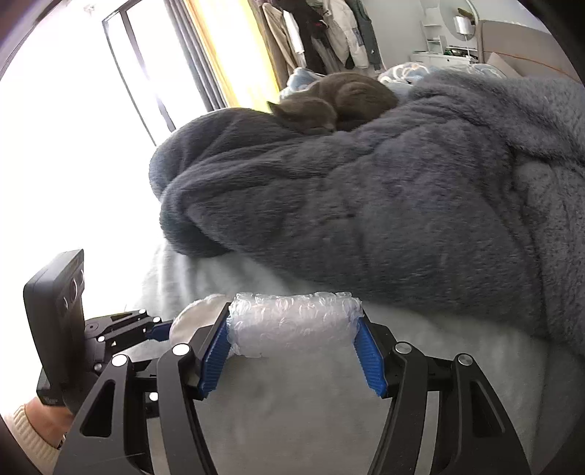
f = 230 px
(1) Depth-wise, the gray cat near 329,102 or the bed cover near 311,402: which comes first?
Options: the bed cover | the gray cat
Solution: the bed cover
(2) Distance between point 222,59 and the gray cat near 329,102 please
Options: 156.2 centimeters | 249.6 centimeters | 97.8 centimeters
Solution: 156.2 centimeters
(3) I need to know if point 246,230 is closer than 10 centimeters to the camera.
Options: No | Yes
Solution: No
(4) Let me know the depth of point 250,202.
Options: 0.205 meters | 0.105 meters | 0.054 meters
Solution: 0.205 meters
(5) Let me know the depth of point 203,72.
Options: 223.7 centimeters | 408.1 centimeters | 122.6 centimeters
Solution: 122.6 centimeters
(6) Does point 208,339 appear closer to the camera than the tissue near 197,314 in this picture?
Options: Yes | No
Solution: Yes
